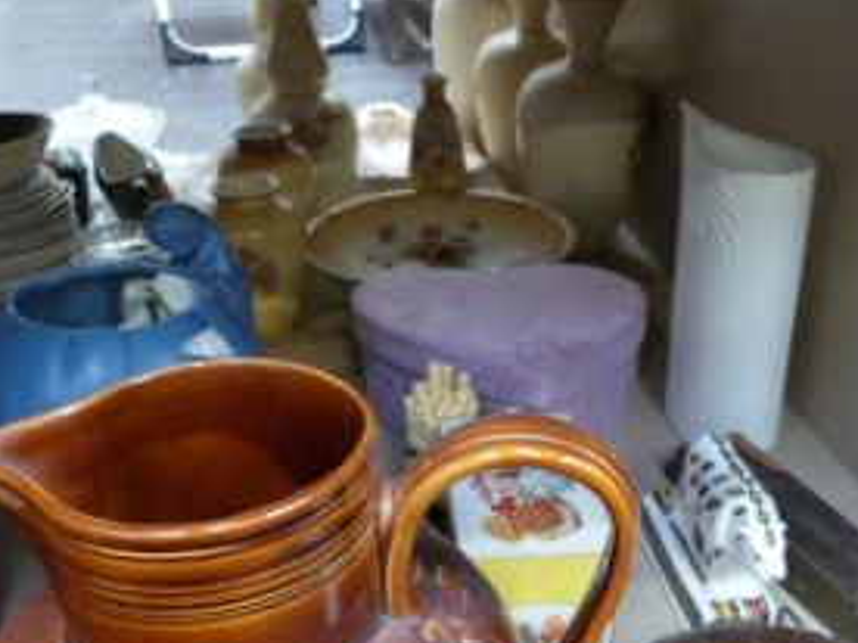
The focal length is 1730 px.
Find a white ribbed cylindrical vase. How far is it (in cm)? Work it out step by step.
Pixel: (735, 278)
Endpoints: (725, 430), (744, 135)
Size in the image = sqrt((744 - 725)^2 + (430 - 135)^2) = 296 px
Real size: about 16.6 cm
Distance = focal length * real size / size in the image = 1730 * 16.6 / 296 = 97.0 cm
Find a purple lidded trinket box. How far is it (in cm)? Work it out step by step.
Pixel: (505, 337)
Endpoints: (355, 327), (638, 346)
Size in the image = sqrt((638 - 355)^2 + (346 - 327)^2) = 284 px
Real size: about 16.0 cm
Distance = focal length * real size / size in the image = 1730 * 16.0 / 284 = 97.5 cm
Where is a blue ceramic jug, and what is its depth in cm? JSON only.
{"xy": [116, 321], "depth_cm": 88.4}
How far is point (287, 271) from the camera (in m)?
1.067
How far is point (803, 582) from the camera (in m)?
0.899
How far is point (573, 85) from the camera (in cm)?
118.3
